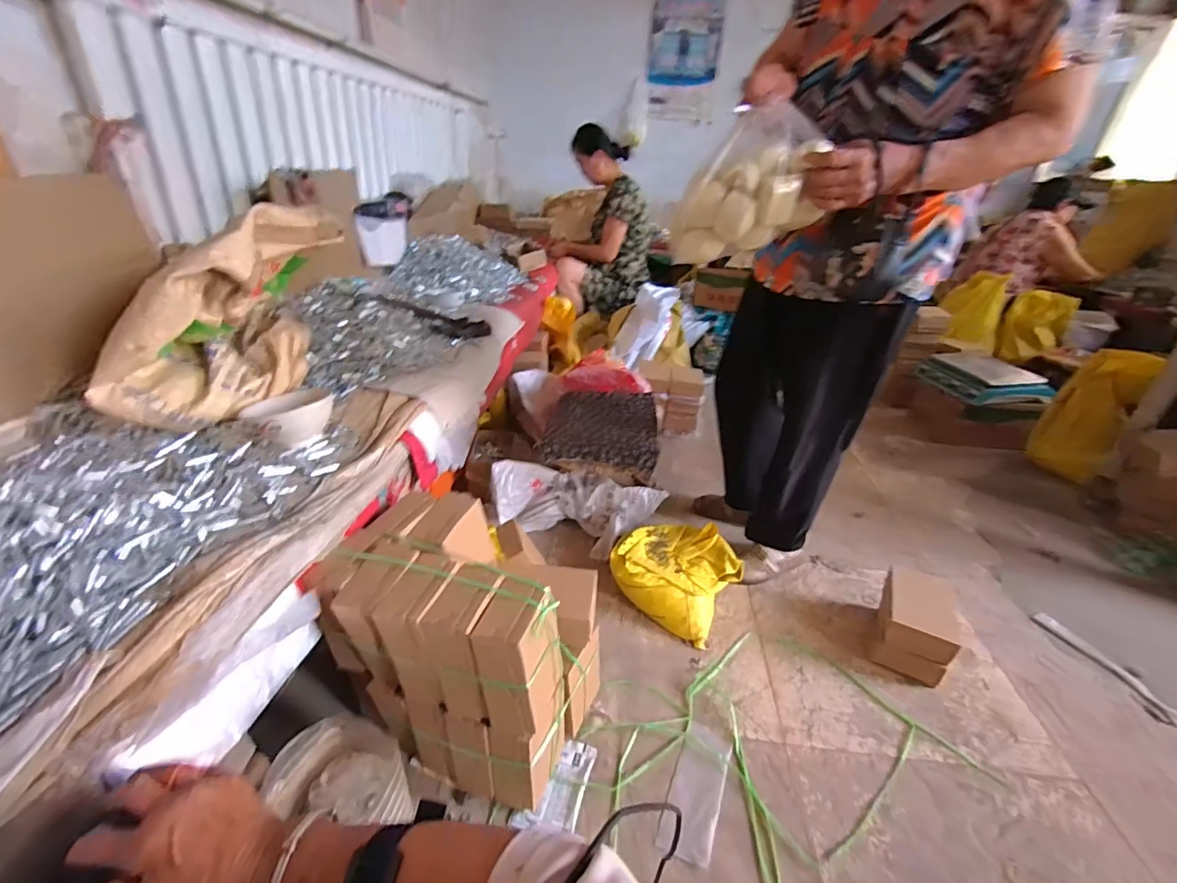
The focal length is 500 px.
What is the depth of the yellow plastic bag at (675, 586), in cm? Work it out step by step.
Endpoints: (610, 552), (714, 612)
Physical size ≈ 28.3 cm
Apparent size = √((714 - 610)² + (612 - 552)²) = 120 px
Distance = focal length · physical size / apparent size = 500 · 28.3 / 120 = 117.9 cm
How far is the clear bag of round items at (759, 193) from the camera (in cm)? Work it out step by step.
Endpoints: (794, 107), (674, 263)
Physical size ≈ 31.1 cm
Apparent size = √((794 - 674)² + (263 - 107)²) = 197 px
Distance = focal length · physical size / apparent size = 500 · 31.1 / 197 = 78.9 cm
